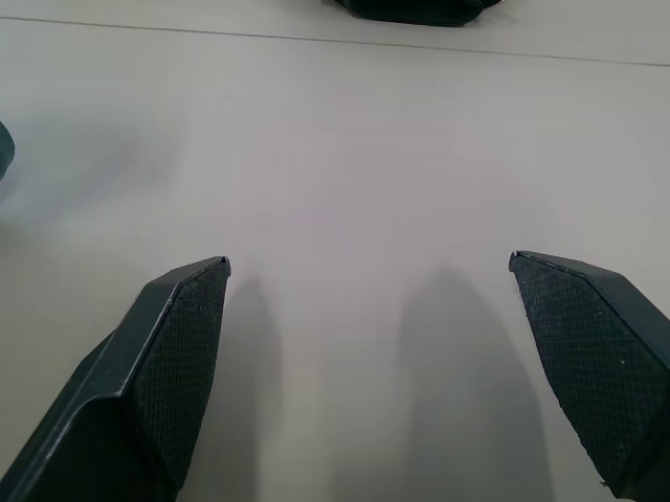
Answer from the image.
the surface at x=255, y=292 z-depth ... 113 millimetres
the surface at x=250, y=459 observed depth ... 88 millimetres
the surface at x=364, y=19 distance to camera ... 243 millimetres
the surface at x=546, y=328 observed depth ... 84 millimetres
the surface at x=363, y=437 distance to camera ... 93 millimetres
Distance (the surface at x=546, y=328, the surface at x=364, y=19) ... 222 millimetres
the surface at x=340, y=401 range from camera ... 97 millimetres
